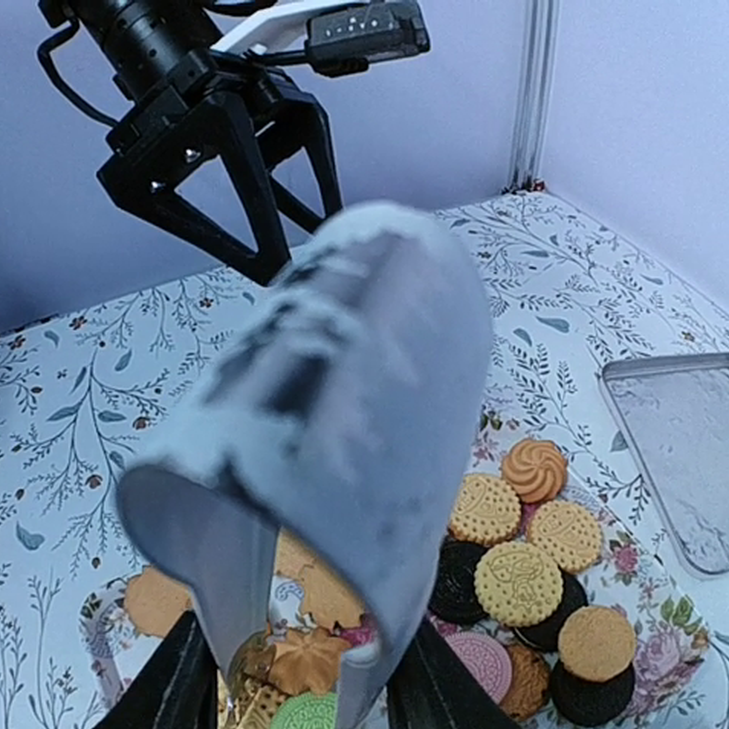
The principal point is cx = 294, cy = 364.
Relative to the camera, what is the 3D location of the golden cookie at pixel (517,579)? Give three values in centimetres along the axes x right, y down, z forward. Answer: [11.3, 10.9, 23.2]
